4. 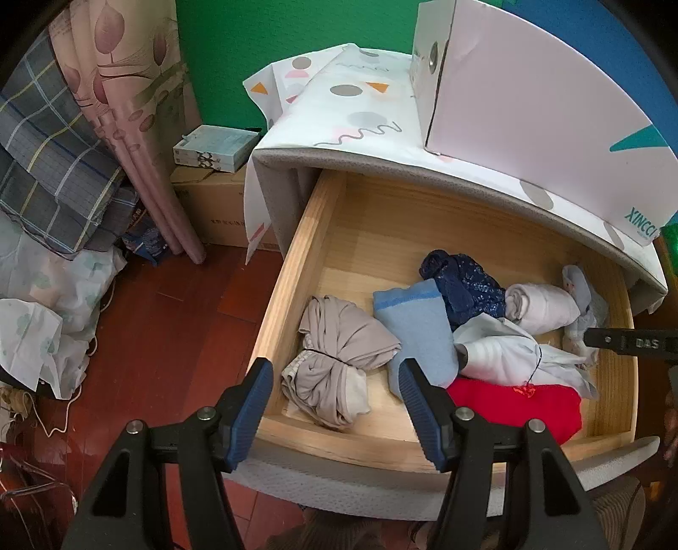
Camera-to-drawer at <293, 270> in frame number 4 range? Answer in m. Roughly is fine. ~0.19 m
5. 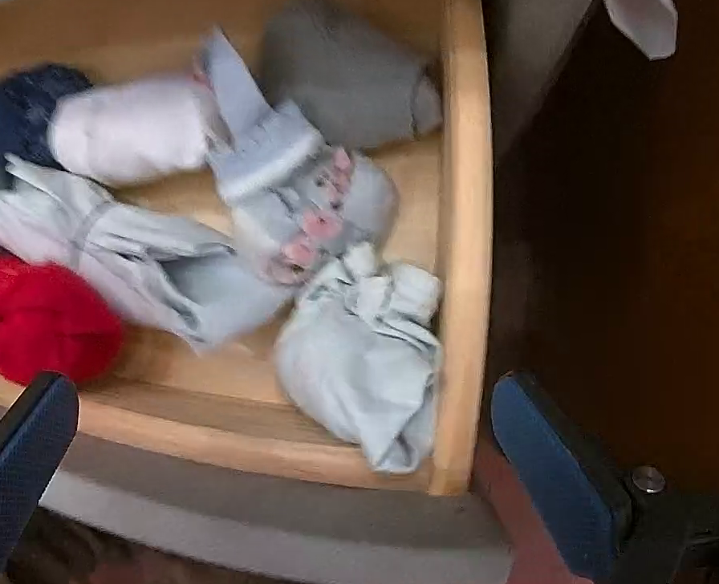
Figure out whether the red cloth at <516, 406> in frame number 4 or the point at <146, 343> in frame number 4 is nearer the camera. the red cloth at <516, 406> in frame number 4
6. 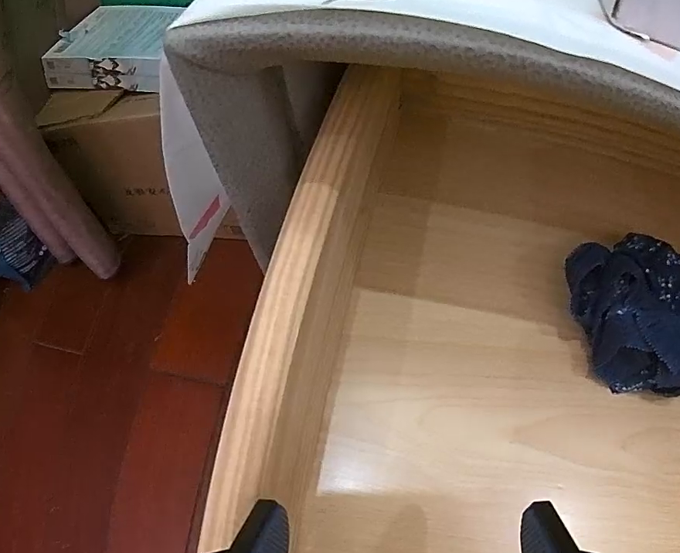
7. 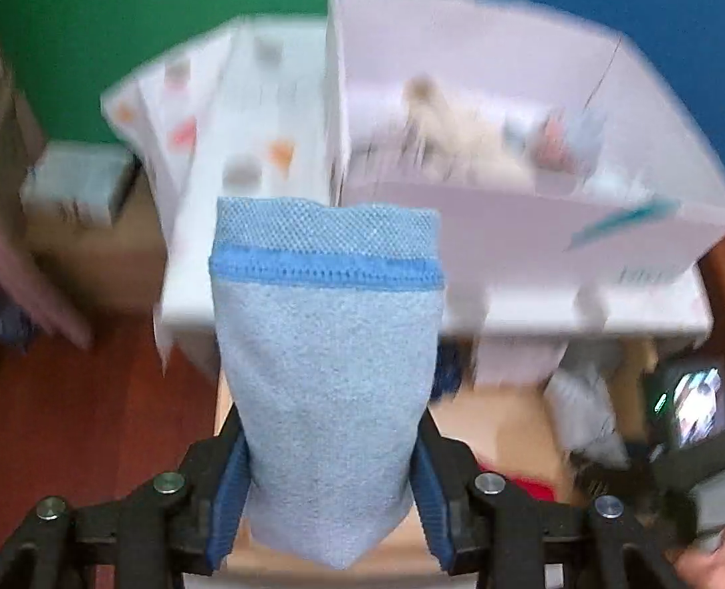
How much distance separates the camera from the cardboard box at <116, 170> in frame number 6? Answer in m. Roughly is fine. ~0.52 m
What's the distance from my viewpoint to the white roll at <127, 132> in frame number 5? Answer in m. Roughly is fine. ~0.22 m
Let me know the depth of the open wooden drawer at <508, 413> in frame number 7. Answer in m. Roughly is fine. ~0.39 m
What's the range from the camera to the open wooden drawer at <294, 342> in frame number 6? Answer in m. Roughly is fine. ~0.14 m
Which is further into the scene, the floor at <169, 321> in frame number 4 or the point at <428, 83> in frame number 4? the floor at <169, 321> in frame number 4
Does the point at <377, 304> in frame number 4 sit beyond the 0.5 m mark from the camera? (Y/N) N
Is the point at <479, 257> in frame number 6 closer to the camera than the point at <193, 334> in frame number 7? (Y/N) Y
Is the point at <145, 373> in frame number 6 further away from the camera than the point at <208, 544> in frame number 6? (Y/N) Y
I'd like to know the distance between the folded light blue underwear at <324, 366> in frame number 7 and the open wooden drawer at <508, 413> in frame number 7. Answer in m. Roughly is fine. ~0.37 m
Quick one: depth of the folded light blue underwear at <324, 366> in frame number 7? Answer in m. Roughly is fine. ~0.08 m
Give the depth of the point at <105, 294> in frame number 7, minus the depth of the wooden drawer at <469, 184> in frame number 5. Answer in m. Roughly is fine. 0.46 m
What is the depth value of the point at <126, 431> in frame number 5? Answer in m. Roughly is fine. ~0.22 m
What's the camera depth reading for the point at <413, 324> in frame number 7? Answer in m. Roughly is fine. ~0.08 m
